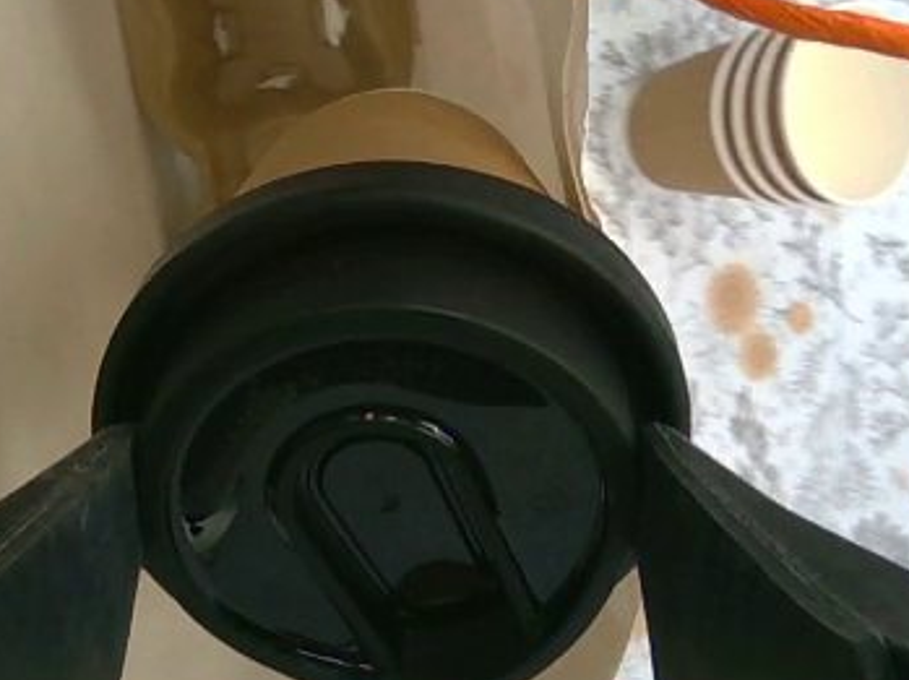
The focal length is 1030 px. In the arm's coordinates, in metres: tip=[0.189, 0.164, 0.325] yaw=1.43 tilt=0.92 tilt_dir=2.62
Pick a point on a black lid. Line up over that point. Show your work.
Black lid: at (391, 373)
Spot straight below the gripper: (392, 445)
Error right in the image ≈ -0.007 m
Error up in the image ≈ 0.011 m
Image right, in the arm's axes = (cos(yaw), sin(yaw)) = (cos(1.43), sin(1.43)) = (0.140, 0.990)
Image up, in the arm's axes = (-sin(yaw), cos(yaw)) = (-0.990, 0.140)
Move = error right · image right + error up · image up = -0.007 · (0.140, 0.990) + 0.011 · (-0.990, 0.140) = (-0.012, -0.005) m
Target = tip + move = (0.189, 0.164) + (-0.012, -0.005) = (0.177, 0.159) m
Length of the move = √((-0.012)² + (-0.005)²) = 0.013 m
Already lined up (within 0.02 m)? 0.013 < 0.02, so yes
